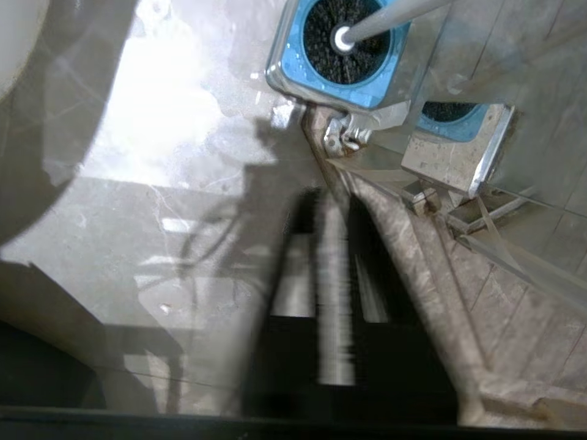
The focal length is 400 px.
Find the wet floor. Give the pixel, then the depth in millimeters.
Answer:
(167, 110), 499 millimeters

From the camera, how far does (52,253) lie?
1.722 ft

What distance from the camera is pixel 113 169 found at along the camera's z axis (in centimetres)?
50.8

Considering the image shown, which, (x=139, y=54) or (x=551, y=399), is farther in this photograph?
(x=551, y=399)

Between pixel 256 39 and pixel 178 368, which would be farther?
pixel 178 368

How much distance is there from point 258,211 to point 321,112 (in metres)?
0.160

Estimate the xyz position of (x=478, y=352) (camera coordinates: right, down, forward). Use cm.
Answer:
(31.2, 22.4, 67.1)

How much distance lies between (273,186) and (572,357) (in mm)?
627

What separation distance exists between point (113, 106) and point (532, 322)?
2.400 feet

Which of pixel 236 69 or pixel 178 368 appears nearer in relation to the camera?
pixel 236 69

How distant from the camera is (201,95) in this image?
49.9 centimetres

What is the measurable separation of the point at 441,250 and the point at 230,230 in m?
0.313

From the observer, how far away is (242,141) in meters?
0.524

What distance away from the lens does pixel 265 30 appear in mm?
484

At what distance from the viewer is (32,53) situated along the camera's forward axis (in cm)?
45.7

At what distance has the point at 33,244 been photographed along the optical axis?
0.518 m

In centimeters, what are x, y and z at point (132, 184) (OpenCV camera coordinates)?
(-21.1, -4.7, 51.8)

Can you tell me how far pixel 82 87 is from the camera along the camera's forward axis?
0.476 meters
